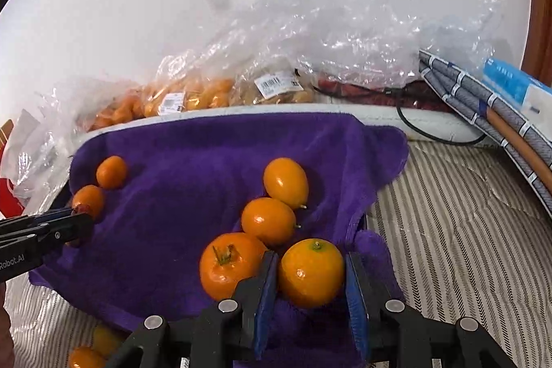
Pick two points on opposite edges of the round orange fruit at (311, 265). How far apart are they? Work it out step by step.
Real span ≈ 3.1 cm
Endpoints: (311, 238), (311, 308)
Apparent span = 308 - 238 = 70 px
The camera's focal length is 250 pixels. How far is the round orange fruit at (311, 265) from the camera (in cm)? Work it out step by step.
Depth = focal length × real span / apparent span = 250 × 3.1 / 70 = 11.1 cm
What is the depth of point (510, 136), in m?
0.172
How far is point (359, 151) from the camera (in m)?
0.186
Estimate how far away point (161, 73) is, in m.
0.324
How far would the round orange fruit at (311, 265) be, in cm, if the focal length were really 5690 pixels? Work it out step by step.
Depth = focal length × real span / apparent span = 5690 × 3.1 / 70 = 252.0 cm
